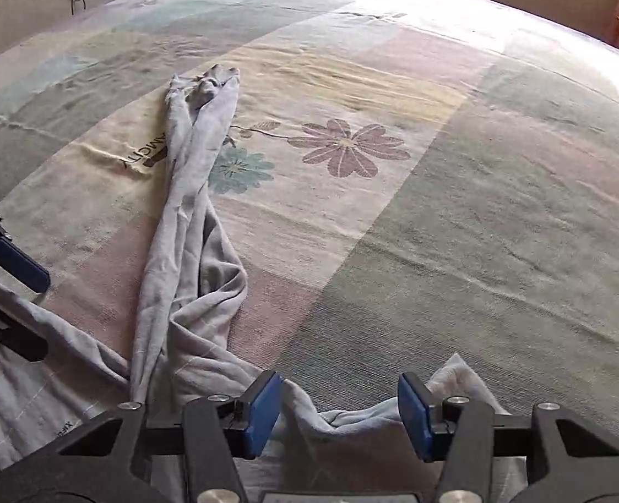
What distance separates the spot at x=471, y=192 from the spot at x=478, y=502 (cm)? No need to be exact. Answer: Around 32 cm.
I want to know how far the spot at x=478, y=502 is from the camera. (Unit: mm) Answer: That's 51 mm.
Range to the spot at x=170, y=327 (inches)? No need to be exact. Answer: Around 8 in.
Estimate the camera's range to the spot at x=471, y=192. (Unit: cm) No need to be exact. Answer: Roughly 33 cm.
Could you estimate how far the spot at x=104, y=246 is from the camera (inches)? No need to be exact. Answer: Approximately 12 in.
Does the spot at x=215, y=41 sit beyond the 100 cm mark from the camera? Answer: no
